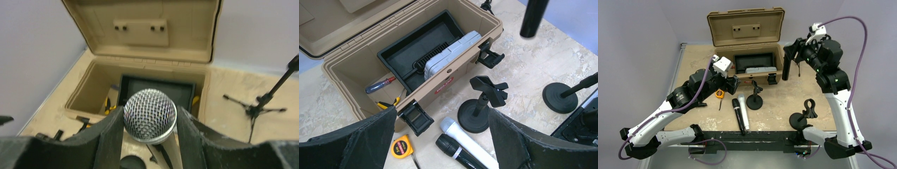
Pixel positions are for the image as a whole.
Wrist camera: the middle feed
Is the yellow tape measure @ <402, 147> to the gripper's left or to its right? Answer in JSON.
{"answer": "left"}

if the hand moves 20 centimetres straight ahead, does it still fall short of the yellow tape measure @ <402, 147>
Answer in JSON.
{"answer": false}

